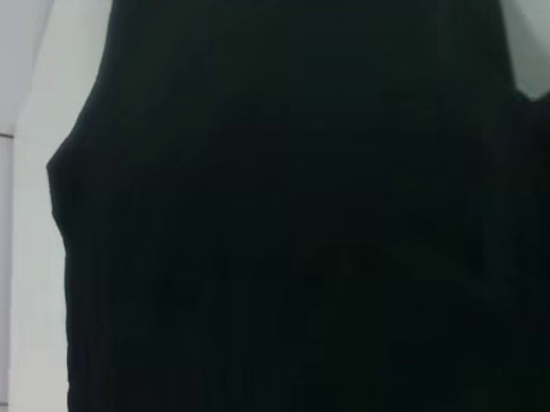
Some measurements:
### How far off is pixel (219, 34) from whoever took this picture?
48.0 centimeters

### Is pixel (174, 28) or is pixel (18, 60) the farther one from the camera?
pixel (18, 60)

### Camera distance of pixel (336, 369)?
31.8 centimeters

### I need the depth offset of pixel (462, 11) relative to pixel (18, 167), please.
-81.0 centimeters

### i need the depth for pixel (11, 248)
105.2 centimeters

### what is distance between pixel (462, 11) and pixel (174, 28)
32.3 centimeters

